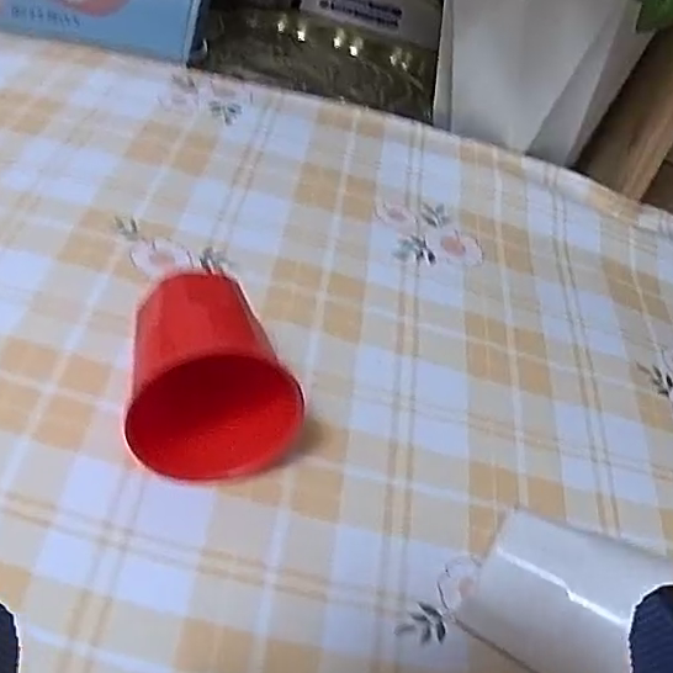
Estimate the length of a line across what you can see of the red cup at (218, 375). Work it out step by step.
Physical size ~ 8.0 cm
Edges: (206, 481), (230, 278)
Size in the image = sqrt((230 - 206)**2 + (481 - 278)**2) = 204 px
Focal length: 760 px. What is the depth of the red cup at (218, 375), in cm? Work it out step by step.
Distance = focal length * physical size / size in the image = 760 * 8.0 / 204 = 29.8 cm
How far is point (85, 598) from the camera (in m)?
0.245
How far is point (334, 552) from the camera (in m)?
0.285
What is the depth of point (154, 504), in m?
0.279
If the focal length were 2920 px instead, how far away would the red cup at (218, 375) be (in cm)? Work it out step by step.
Distance = focal length * physical size / size in the image = 2920 * 8.0 / 204 = 114.5 cm
